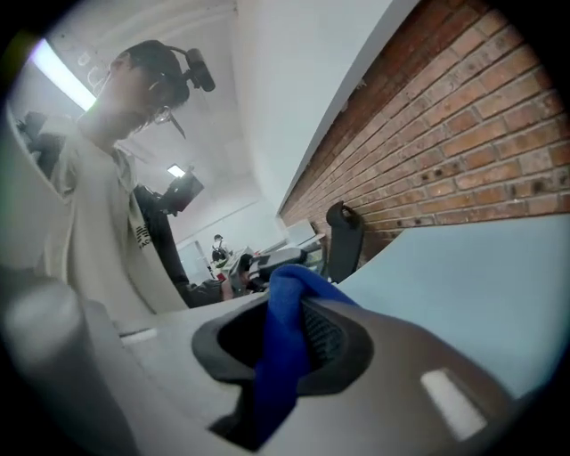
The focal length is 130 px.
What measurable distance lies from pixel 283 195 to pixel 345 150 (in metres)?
1.241

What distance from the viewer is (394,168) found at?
0.472 meters

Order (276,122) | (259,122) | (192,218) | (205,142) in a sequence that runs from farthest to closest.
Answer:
(192,218)
(205,142)
(259,122)
(276,122)

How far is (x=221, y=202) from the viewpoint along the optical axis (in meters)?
3.822

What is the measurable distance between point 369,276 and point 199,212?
4475 millimetres

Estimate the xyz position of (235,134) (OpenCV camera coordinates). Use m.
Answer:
(-0.953, -1.794, 2.198)

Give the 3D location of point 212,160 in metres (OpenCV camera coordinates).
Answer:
(-1.570, -1.463, 2.527)

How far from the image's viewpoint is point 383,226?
0.693 meters

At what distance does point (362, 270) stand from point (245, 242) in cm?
362.7

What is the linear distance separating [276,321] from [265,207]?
3910mm

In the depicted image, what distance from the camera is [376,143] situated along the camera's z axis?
1.610ft

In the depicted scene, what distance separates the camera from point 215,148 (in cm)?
225.8

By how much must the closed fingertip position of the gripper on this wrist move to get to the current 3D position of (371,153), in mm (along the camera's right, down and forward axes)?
(425, -417, 435)

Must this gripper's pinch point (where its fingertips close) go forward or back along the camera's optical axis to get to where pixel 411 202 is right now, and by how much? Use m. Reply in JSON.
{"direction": "forward", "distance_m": 0.363}

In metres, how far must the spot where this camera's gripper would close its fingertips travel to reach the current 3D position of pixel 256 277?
0.136

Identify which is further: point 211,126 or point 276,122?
point 211,126

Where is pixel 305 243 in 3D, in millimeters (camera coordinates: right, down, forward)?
(250, 183, 1638)

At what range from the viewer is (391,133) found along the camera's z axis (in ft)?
1.305

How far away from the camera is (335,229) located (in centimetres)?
103.4

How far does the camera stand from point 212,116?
155.9cm

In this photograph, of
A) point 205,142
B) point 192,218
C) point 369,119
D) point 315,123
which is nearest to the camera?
point 369,119

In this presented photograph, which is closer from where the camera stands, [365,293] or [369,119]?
[365,293]

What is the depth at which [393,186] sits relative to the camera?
1.717 feet

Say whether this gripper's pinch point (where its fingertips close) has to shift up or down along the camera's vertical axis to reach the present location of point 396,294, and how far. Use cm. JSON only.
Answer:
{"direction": "down", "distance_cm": 12.4}

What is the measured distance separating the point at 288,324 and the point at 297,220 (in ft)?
7.511

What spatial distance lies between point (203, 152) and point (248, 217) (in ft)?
6.840

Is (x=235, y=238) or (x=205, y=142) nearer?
(x=205, y=142)
